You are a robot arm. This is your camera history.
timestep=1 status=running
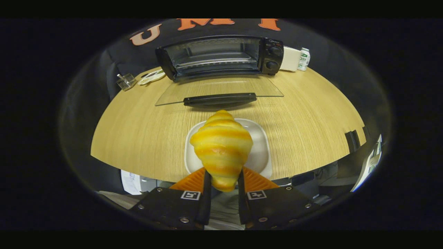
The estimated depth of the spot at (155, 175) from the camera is 7.0 inches.
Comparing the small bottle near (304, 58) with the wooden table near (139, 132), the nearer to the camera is the wooden table.
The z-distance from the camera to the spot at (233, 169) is 4.2 inches.
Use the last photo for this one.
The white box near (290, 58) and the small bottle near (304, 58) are 5.2 inches apart.
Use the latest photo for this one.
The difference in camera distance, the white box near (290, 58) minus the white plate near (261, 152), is 4.6 inches.
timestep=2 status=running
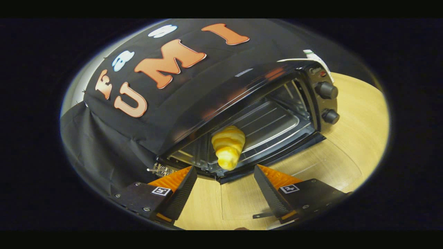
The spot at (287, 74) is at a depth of 5.0 inches.
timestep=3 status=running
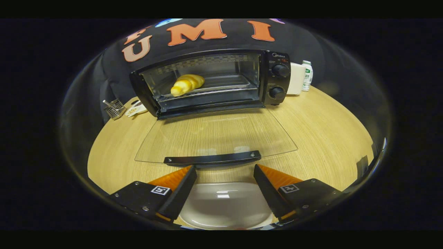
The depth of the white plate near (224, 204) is 4.8 inches.
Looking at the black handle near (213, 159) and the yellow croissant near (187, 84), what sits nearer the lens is the black handle.
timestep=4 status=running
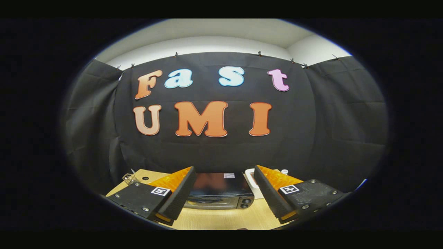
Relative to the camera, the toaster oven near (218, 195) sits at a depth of 14.8 inches.
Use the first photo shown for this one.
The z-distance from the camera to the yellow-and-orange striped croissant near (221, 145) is 4.1 inches.
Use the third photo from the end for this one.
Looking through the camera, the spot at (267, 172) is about 4.6 inches away.
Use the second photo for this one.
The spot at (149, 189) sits 2.7 inches from the camera.
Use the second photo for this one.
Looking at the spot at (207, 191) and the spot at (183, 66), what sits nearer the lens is the spot at (207, 191).
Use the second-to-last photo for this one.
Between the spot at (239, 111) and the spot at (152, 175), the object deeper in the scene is the spot at (239, 111).
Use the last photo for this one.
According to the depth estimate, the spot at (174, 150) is 31.8 inches from the camera.
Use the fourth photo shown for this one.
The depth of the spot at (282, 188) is 3.0 inches.
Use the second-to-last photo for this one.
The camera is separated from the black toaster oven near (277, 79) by 8.5 inches.
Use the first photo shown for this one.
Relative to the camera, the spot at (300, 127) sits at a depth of 7.9 inches.
